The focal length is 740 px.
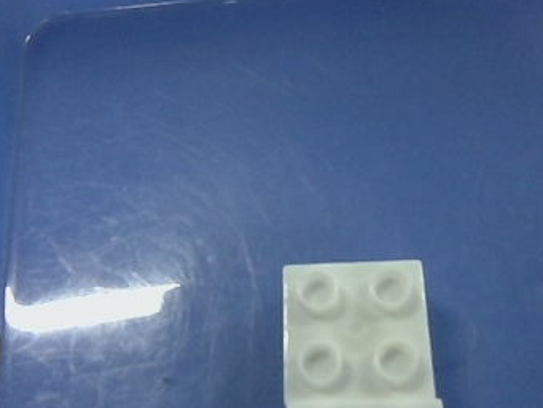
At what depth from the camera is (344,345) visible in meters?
0.157

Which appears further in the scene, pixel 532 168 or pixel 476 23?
pixel 476 23

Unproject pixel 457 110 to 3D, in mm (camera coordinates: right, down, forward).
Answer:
(53, -26, 206)

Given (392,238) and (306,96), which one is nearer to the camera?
(392,238)

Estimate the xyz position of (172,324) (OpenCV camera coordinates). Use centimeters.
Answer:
(-2.4, 3.0, 18.5)

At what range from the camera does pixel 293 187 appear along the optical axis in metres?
0.199

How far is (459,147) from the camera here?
7.89 inches

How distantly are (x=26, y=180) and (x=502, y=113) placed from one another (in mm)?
134

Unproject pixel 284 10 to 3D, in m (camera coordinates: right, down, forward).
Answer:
(0.004, -0.060, 0.228)

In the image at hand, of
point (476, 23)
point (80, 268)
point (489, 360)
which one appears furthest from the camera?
point (476, 23)

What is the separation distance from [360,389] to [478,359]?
0.037m

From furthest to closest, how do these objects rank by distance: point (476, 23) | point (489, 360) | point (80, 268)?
point (476, 23) > point (80, 268) > point (489, 360)

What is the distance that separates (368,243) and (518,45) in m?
0.079

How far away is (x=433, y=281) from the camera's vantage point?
0.602 feet

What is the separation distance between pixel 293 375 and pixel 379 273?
2.9 cm

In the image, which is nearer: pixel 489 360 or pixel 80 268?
pixel 489 360

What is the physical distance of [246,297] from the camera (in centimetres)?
18.6

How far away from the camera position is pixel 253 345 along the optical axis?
0.593 feet

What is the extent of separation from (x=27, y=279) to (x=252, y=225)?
0.195ft

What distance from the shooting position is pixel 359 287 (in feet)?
0.535

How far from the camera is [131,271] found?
0.192 m

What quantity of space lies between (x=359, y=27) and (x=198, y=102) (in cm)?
5.4

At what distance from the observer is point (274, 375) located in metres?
0.177
